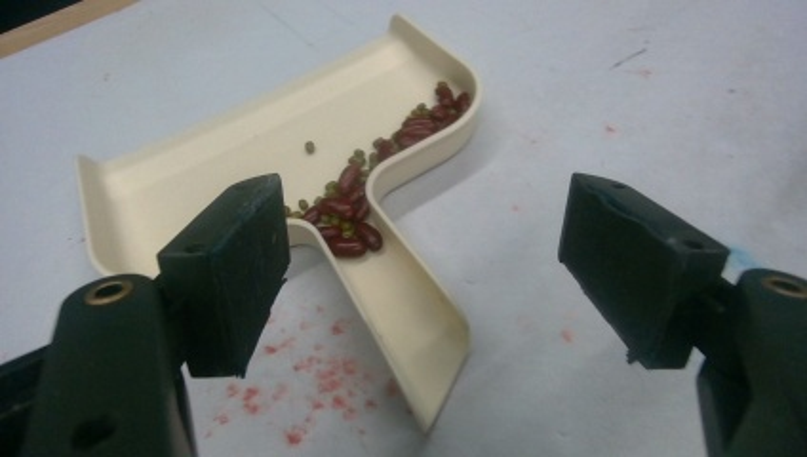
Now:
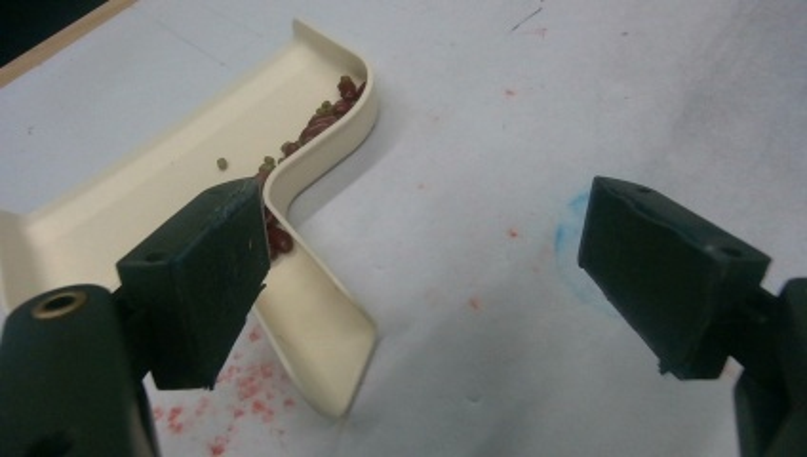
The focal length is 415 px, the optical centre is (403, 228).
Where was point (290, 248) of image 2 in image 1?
[380, 246]
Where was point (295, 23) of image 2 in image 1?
[396, 19]
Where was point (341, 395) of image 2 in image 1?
[430, 403]
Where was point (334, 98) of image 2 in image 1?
[430, 101]
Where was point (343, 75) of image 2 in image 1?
[440, 80]
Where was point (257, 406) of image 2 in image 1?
[338, 401]
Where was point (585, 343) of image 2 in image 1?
[679, 396]
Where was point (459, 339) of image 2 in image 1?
[550, 370]
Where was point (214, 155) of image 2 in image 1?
[301, 137]
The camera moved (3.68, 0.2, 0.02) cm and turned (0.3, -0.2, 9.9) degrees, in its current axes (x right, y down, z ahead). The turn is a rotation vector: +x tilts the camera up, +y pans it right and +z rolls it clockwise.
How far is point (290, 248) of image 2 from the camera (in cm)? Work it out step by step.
Match in image 1: (380, 246)
Lens distortion: small
Corrected for the turn = (380, 246) rotated by (-0.3, 0.2, -9.9) degrees = (385, 252)
Disparity in x = 385 − 290 = 95 px
Pixels from centre = 385 − 403 = -18 px
Depth = (focal length × move right − pixels from centre × move ahead) / disparity = (415 × 3.68 − (-18) × 0.02) / 95 = (1527.2 − (-0.36)) / 95 = 1527.56 / 95 = 16.1 cm
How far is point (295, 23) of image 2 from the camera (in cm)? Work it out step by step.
Match in image 1: (396, 19)
Lens distortion: small
Corrected for the turn = (396, 19) rotated by (-0.3, 0.2, -9.9) degrees = (362, 26)
Disparity in x = 362 − 295 = 67 px
Pixels from centre = 362 − 403 = -41 px
Depth = (focal length × move right − pixels from centre × move ahead) / disparity = (415 × 3.68 − (-41) × 0.02) / 67 = (1527.2 − (-0.82)) / 67 = 1528.02 / 67 = 22.8 cm
